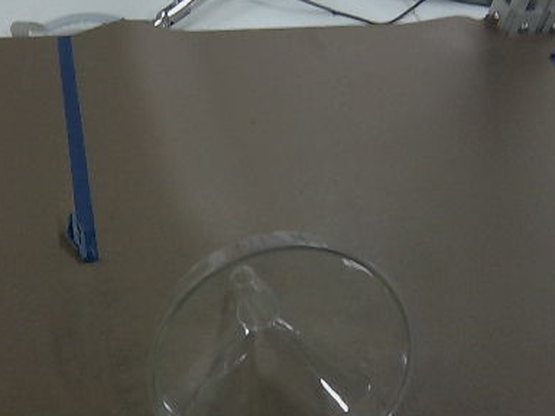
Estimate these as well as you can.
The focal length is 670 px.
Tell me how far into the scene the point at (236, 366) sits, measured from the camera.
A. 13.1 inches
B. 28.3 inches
A
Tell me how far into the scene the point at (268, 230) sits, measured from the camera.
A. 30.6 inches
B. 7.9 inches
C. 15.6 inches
C
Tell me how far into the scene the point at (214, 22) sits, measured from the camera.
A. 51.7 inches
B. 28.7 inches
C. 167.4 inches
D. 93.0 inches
B
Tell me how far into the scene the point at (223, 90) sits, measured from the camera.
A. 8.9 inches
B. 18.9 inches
B
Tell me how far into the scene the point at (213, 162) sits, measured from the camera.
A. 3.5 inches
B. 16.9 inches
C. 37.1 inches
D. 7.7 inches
B
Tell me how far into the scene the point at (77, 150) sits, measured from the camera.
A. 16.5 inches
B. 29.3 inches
A
